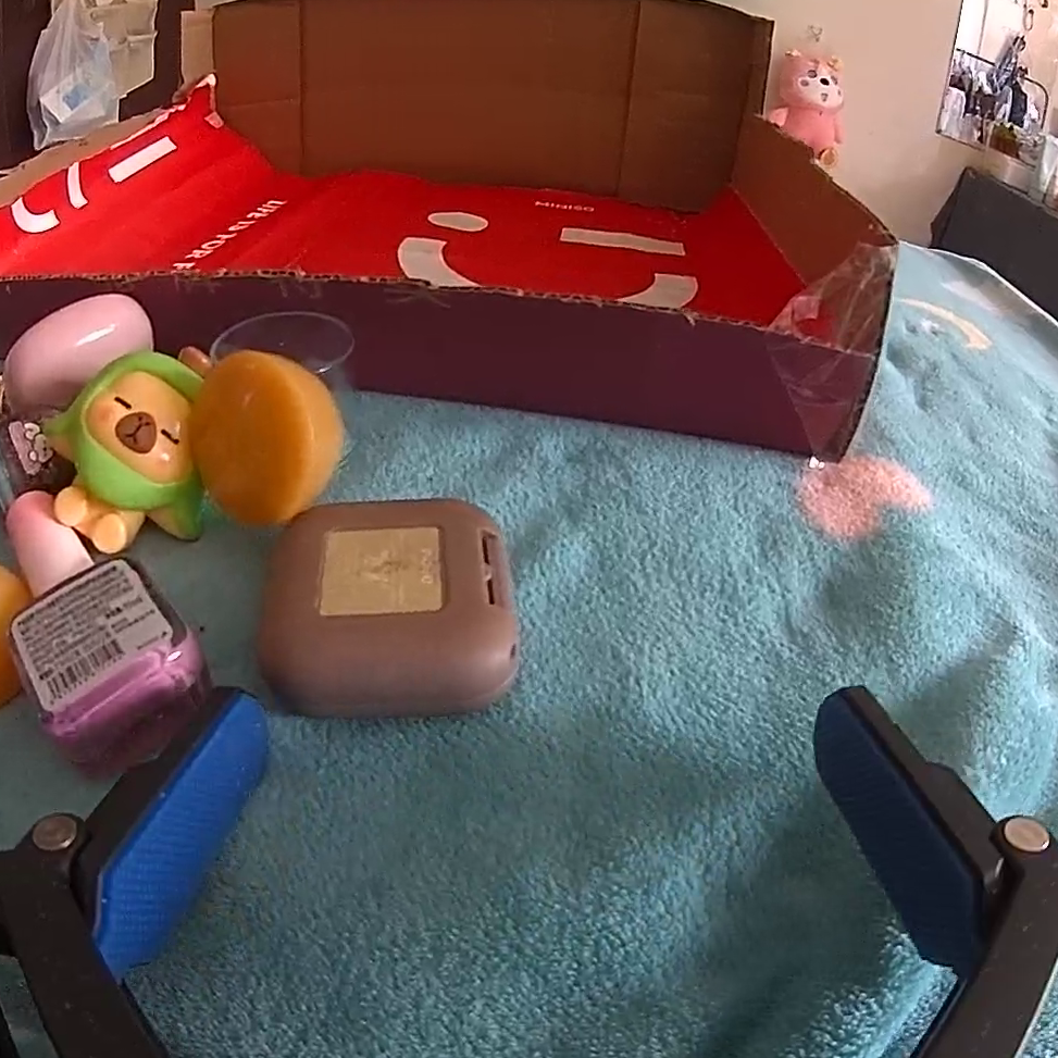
Tell me how wide the brown rounded case at (387, 602) is. (in cm) Just the number. 4.6
Which is closer to the camera if you compare the teal blanket at (593, 917) and the brown rounded case at (387, 602)? teal blanket
What distance separates the brown rounded case at (387, 602) from the teal blanket at (593, 917)? (in cm) Just the number. 6.5
